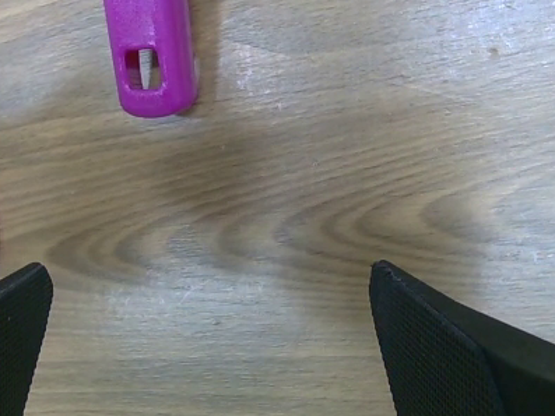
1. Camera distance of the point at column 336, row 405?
~192 millimeters
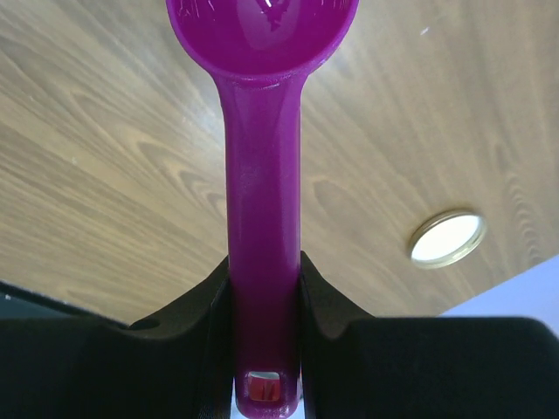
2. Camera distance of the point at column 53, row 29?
~176 millimeters
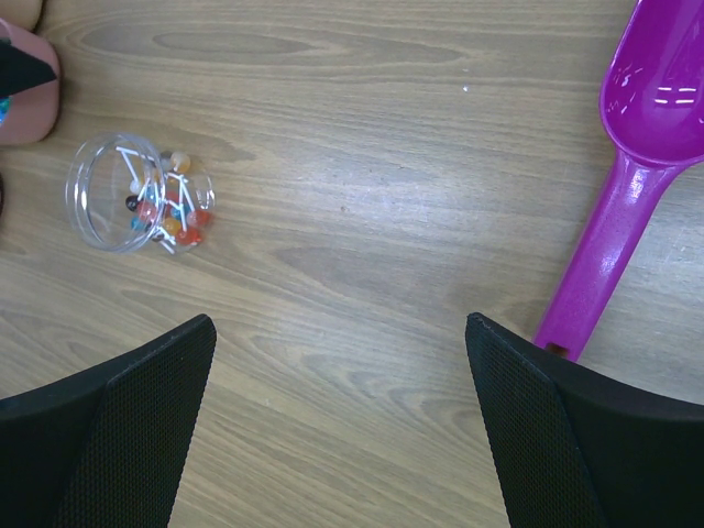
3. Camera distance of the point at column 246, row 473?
~319 millimeters
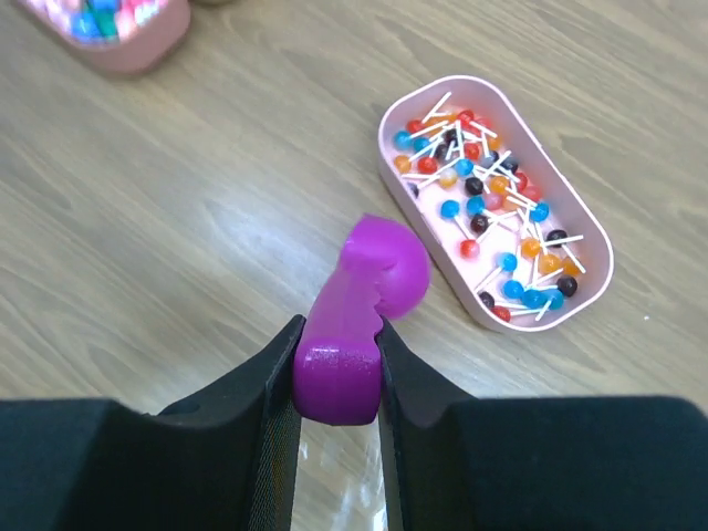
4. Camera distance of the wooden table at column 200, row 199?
~342 millimeters
